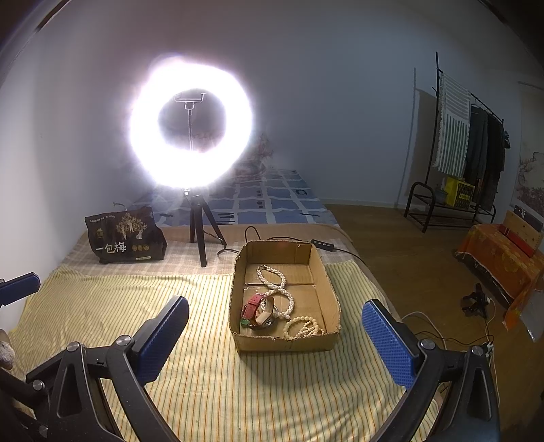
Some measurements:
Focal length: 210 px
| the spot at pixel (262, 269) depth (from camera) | 493 mm |
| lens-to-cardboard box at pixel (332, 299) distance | 353 mm |
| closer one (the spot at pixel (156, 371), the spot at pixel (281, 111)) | The spot at pixel (156, 371) |
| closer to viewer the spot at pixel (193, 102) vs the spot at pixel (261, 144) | The spot at pixel (193, 102) |
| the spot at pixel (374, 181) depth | 1834 mm |
